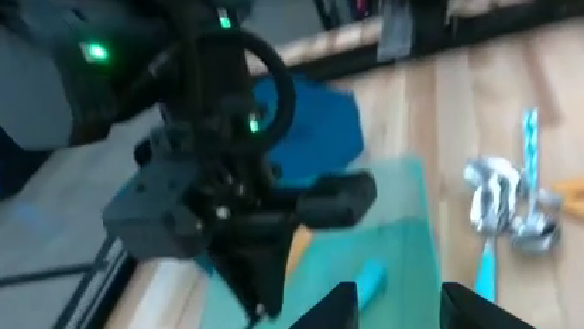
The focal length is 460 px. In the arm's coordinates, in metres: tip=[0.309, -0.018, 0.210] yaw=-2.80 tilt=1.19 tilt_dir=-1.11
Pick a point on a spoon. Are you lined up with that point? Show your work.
Spoon: at (538, 232)
Where the gripper would land if lowered straight down: below the picture
Offset right in the picture ≈ 0.081 m
Offset up in the picture ≈ 0.200 m
Picture right, in the arm's axes = (cos(yaw), sin(yaw)) = (cos(-2.80), sin(-2.80)) = (-0.942, -0.335)
Picture up, in the arm's axes = (-sin(yaw), cos(yaw)) = (0.335, -0.942)
Move = offset right · picture right + offset up · picture up = 0.081 · (-0.942, -0.335) + 0.200 · (0.335, -0.942) = (-0.009, -0.216) m
New position = tip + move = (0.309, -0.018) + (-0.009, -0.216) = (0.300, -0.234) m
Length of the move = √((-0.009)² + (-0.216)²) = 0.216 m
Lined up (within 0.02 m)? 0.216 ≥ 0.02, so no
